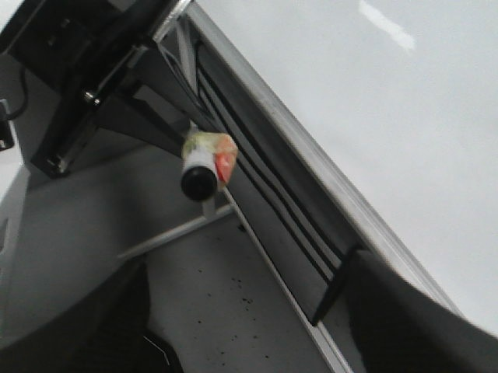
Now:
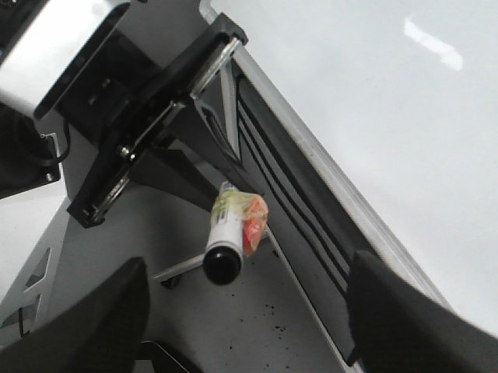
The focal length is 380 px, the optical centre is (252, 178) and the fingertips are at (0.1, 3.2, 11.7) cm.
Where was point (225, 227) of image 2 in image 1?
[199, 154]
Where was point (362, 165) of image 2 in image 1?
[322, 120]
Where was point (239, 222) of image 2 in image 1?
[211, 154]
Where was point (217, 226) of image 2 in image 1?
[191, 154]
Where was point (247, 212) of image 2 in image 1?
[217, 148]
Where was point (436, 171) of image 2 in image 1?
[390, 123]
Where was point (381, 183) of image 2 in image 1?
[340, 137]
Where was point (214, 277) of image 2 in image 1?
[193, 194]
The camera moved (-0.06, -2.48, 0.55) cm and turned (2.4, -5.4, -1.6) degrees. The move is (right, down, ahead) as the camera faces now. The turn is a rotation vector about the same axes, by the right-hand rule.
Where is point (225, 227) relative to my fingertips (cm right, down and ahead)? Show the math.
Match in image 1: (199, 154)
Lens distortion: small
With the camera's turn undone = (199, 154) rotated by (-2.4, 5.4, 1.6) degrees = (236, 169)
Parallax in y = 169 - 227 = -58 px
Pixels from centre = 169 - 178 = -9 px
Depth = (focal length * move down - pixels from centre * move ahead) / parallax = (380 * (-2.48) - (-9) * 0.55) / (-58) = (-942.4 - (-4.95)) / (-58) = -937.45 / (-58) = 16.2 cm
Right of the camera = (x - centre x) * depth / focal length = (225 - 252) * 16.2 / 380 = -1.2 cm
Down from the camera = (y - centre y) * depth / focal length = (227 - 178) * 16.2 / 380 = 2.1 cm
From the fingertips = (right, down, depth) - fingertips = (-1.2, 2.1, 16.2) - (0.1, 3.2, 11.7) = (-1.3, -1.1, 4.5) cm
Between the fingers? no
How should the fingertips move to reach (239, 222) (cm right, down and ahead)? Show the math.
Match in image 1: (211, 154)
Lens distortion: small
With the camera's turn undone = (211, 154) rotated by (-2.4, 5.4, 1.6) degrees = (247, 169)
Parallax in y = 169 - 222 = -53 px
Pixels from centre = 169 - 178 = -9 px
Depth = (focal length * move down - pixels from centre * move ahead) / parallax = (380 * (-2.48) - (-9) * 0.55) / (-53) = (-942.4 - (-4.95)) / (-53) = -937.45 / (-53) = 17.7 cm
Right of the camera = (x - centre x) * depth / focal length = (239 - 252) * 17.7 / 380 = -0.6 cm
Down from the camera = (y - centre y) * depth / focal length = (222 - 178) * 17.7 / 380 = 2.0 cm
From the fingertips = (right, down, depth) - fingertips = (-0.6, 2.0, 17.7) - (0.1, 3.2, 11.7) = (-0.7, -1.2, 6.0) cm
Between the fingers? no
